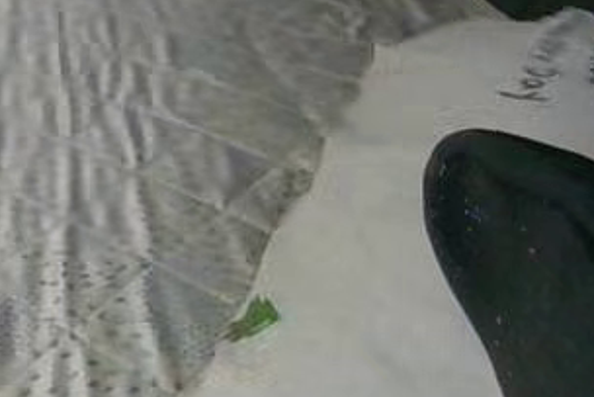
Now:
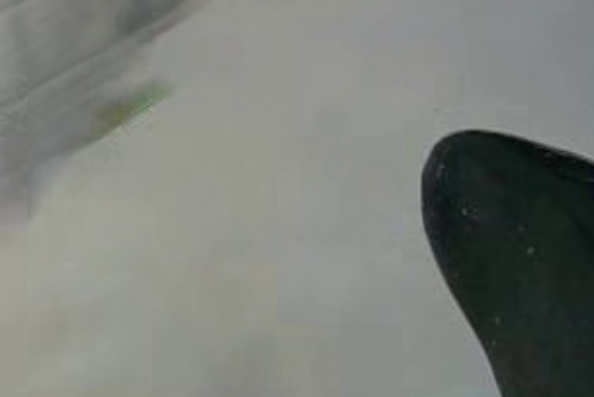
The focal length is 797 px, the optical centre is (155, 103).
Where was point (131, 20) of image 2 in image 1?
[235, 184]
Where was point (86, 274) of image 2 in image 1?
out of view
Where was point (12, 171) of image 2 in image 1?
[160, 323]
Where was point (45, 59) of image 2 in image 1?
[174, 223]
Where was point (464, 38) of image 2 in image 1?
hidden
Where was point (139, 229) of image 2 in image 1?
out of view
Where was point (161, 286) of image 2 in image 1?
out of view
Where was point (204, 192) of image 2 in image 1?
out of view
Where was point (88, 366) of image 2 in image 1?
out of view
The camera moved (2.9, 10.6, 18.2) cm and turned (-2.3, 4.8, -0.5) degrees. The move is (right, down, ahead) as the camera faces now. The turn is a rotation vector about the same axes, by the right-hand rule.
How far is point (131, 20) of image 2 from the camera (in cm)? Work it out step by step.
In image 1: (235, 184)
Lens distortion: small
With the camera's turn undone = (235, 184) rotated by (2.3, -4.8, 0.5) degrees = (167, 152)
Parallax in y = 152 - 20 = 132 px
Pixels from centre = 152 - 103 = 49 px
Depth = (focal length * move down - pixels from centre * move ahead) / parallax = (797 * 10.6 - 49 * 18.2) / 132 = (8448.2 - 891.8) / 132 = 7556.4 / 132 = 57.2 cm
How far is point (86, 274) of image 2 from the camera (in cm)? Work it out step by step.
In image 1: out of view, so can't triangulate
Depth by eye ~ 21.3 cm
